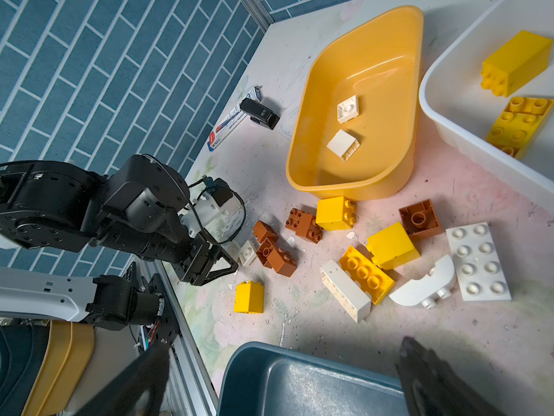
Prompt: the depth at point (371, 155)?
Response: Roughly 330mm

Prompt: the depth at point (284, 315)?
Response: Roughly 329mm

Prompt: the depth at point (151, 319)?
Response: Roughly 495mm

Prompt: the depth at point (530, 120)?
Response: Roughly 214mm

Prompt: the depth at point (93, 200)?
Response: Roughly 246mm

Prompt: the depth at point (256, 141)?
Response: Roughly 540mm

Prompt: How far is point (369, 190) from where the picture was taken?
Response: Roughly 269mm

